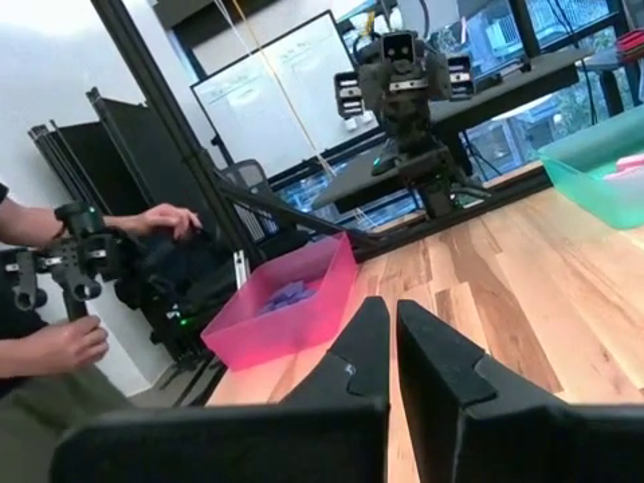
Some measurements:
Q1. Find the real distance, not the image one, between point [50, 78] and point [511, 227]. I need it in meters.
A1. Close to 3.439 m.

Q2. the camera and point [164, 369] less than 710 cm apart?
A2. yes

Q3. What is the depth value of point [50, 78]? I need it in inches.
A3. Approximately 122.2 in.

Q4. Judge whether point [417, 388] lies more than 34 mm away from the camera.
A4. yes

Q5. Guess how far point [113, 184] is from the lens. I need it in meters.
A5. Close to 2.972 m.

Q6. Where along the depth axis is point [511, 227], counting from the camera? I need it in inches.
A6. Close to 24.2 in.

